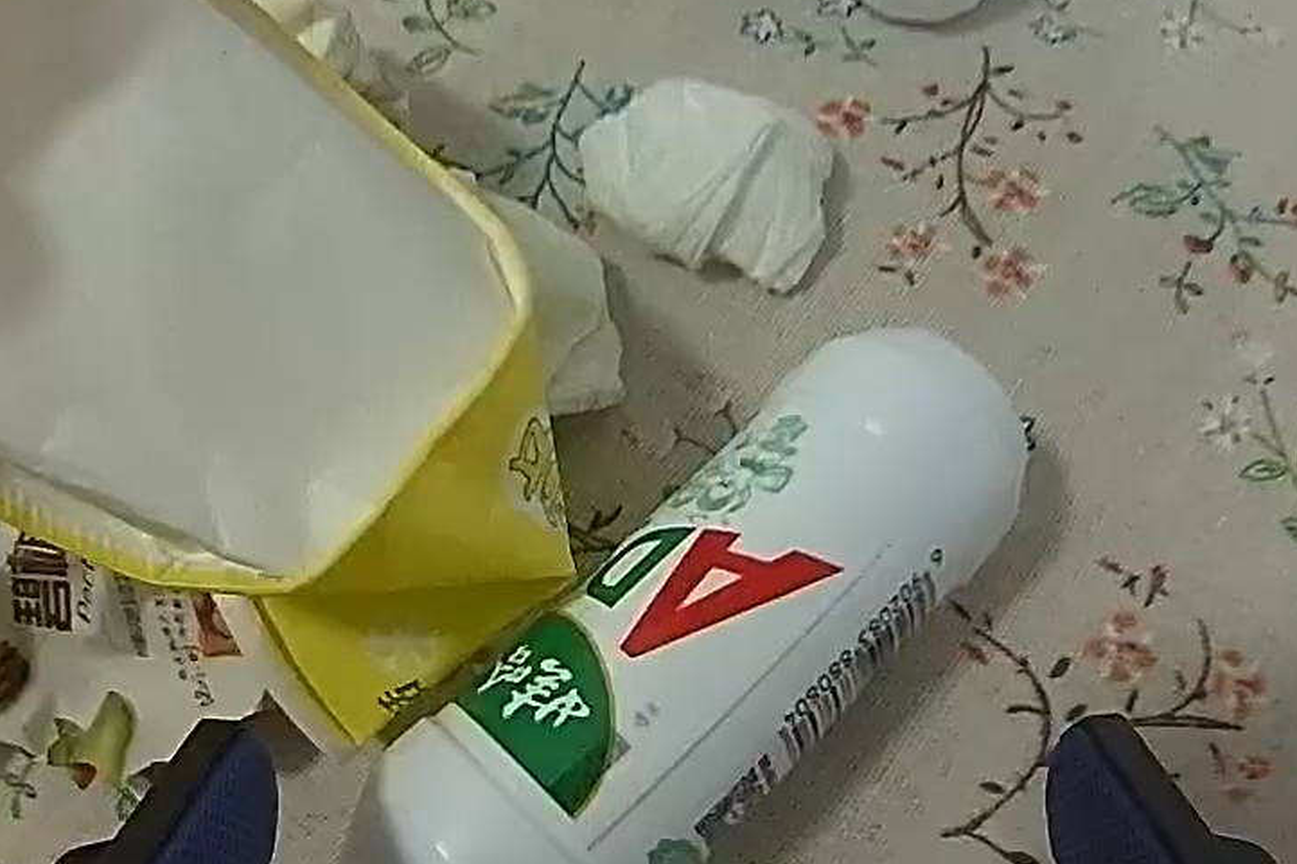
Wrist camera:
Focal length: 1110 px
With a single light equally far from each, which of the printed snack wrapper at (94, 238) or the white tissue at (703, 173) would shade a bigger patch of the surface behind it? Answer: the printed snack wrapper
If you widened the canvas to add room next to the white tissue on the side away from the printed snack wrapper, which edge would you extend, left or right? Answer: right
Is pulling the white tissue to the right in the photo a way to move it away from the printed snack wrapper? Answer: yes
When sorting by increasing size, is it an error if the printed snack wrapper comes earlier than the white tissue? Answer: yes
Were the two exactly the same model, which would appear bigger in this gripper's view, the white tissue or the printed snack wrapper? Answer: the printed snack wrapper
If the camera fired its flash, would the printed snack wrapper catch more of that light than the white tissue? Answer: yes
